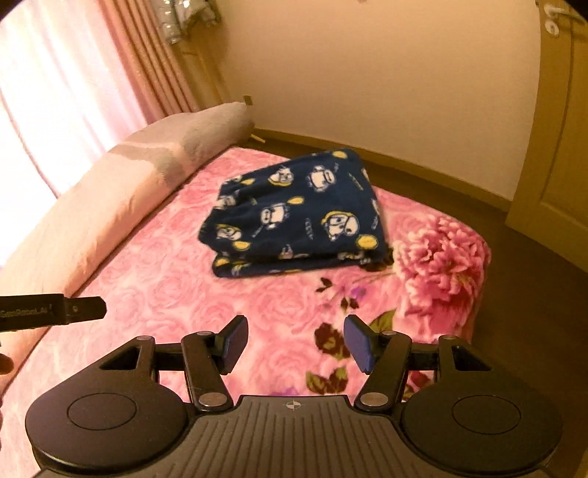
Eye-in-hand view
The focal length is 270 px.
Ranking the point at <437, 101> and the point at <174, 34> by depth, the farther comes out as the point at <174, 34>.
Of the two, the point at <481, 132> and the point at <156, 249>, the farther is the point at <481, 132>.
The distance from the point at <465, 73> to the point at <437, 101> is 20 cm.
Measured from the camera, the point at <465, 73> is 74 cm away.
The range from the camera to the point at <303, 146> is 181 cm.
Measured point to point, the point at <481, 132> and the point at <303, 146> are 120 cm apart.
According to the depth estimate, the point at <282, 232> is 44 cm from the camera.
